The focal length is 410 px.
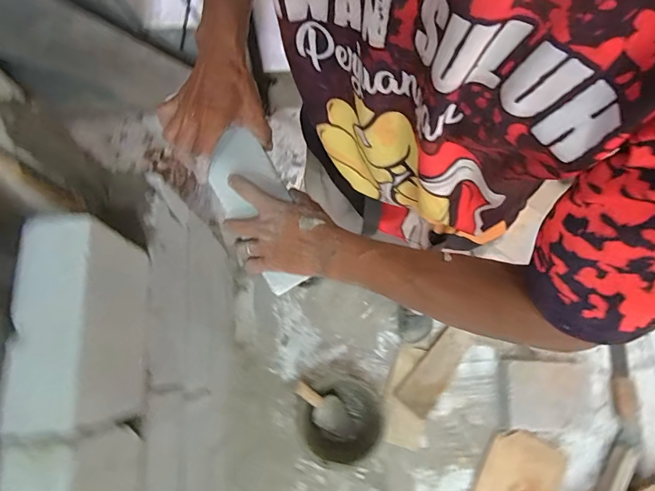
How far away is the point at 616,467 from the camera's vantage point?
1103 millimetres

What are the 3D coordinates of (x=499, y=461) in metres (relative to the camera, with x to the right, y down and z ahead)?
(0.503, 0.628, 1.161)

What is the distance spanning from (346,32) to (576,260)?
0.722ft

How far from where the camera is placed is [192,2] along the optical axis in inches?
38.86

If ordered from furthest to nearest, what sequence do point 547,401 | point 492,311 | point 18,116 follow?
point 547,401 → point 18,116 → point 492,311

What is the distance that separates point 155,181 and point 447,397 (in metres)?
1.00

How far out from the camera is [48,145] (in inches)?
23.72

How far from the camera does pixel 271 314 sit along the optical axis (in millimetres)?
1311

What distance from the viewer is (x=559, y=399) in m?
1.12

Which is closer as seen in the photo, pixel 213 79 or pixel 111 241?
pixel 213 79

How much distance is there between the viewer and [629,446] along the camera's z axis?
3.636 ft

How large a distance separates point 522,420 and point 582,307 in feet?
3.35

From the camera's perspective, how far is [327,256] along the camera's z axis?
0.43 metres

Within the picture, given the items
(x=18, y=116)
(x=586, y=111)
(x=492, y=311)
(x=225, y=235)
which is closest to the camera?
(x=586, y=111)

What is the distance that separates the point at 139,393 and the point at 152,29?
897mm

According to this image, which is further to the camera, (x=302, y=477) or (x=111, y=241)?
(x=302, y=477)

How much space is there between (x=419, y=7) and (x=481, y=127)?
0.246ft

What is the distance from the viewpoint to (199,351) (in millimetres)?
969

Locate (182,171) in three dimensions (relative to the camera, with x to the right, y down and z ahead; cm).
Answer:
(-46.2, -24.0, 136.1)

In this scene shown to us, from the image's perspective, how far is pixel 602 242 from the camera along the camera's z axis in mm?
225

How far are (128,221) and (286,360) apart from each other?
66.6 centimetres

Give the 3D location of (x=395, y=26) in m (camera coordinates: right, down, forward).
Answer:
(0.041, -0.130, 0.241)

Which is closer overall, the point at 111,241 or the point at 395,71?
the point at 395,71
